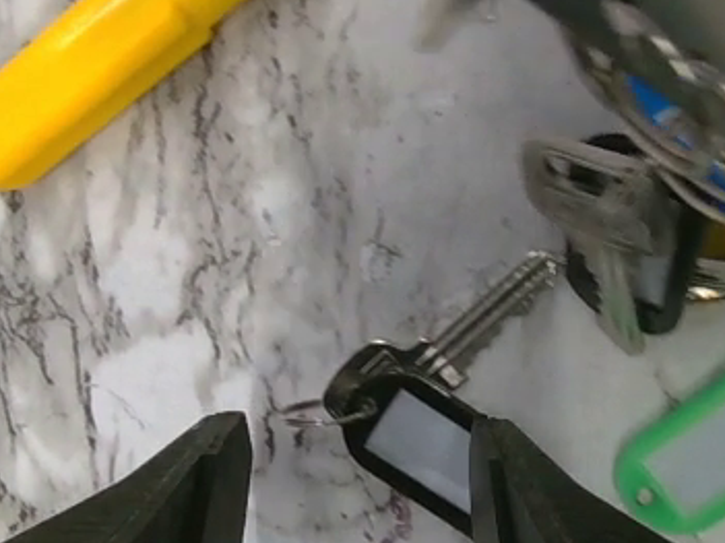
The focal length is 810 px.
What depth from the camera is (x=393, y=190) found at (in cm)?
15.6

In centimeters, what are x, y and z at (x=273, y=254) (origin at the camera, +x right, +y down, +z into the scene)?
(-1.8, -0.3, 16.3)

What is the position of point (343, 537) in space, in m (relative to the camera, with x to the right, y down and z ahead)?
(-0.004, 0.055, 0.164)

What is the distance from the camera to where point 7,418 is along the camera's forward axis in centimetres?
17.9

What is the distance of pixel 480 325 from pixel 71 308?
8.6 cm

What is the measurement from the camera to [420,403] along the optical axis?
0.508ft

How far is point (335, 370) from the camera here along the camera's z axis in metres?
0.162

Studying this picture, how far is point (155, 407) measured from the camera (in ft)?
0.561

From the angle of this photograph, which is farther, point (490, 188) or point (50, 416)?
point (50, 416)

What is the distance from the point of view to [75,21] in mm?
150

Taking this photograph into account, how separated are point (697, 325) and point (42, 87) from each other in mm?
128

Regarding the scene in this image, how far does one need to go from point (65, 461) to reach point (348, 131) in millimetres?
95

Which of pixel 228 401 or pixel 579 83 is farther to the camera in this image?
pixel 228 401

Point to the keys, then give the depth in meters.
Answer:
(637,252), 0.120 meters

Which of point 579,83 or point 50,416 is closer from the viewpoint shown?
point 579,83

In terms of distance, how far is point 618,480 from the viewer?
0.151 m

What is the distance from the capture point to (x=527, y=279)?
152mm
